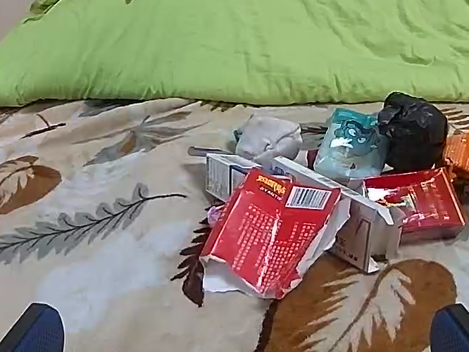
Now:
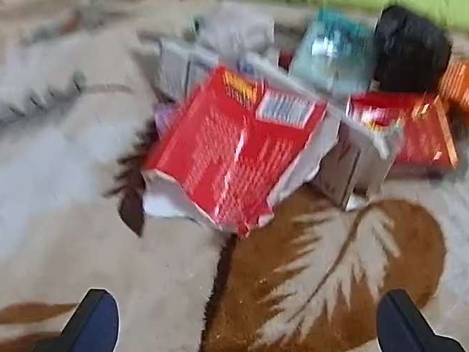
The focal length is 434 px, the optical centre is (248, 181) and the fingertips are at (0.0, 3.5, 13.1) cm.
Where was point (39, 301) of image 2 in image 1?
out of view
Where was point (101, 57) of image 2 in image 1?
[158, 170]
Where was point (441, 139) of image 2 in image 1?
[449, 203]
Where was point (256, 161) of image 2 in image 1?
[288, 241]
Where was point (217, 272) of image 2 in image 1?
[262, 328]
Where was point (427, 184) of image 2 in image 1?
[440, 243]
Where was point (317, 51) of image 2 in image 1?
[335, 147]
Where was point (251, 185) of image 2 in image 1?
[285, 260]
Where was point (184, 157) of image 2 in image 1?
[231, 244]
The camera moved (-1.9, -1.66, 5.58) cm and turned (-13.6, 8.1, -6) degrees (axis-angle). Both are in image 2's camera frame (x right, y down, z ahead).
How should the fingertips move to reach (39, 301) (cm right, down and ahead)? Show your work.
Match in image 1: out of view, so can't triangulate
Depth by eye ≈ 16.2 cm
Right of the camera ≈ -8.8 cm
Down from the camera ≈ 5.0 cm
Offset = (right, down, depth) − fingertips = (-8.8, 5.0, 16.2) − (0.0, 3.5, 13.1) = (-8.8, 1.5, 3.1) cm
Between the fingers? no
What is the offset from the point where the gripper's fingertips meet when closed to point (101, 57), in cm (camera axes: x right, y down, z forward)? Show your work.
Match in image 1: (158, 170)
Lens distortion: too large to triangulate
Depth by eye ≈ 30.3 cm
Right of the camera ≈ -11.0 cm
Down from the camera ≈ -9.3 cm
Offset = (right, down, depth) − fingertips = (-11.0, -9.3, 30.3) − (0.0, 3.5, 13.1) = (-11.0, -12.8, 17.2) cm
Between the fingers? no
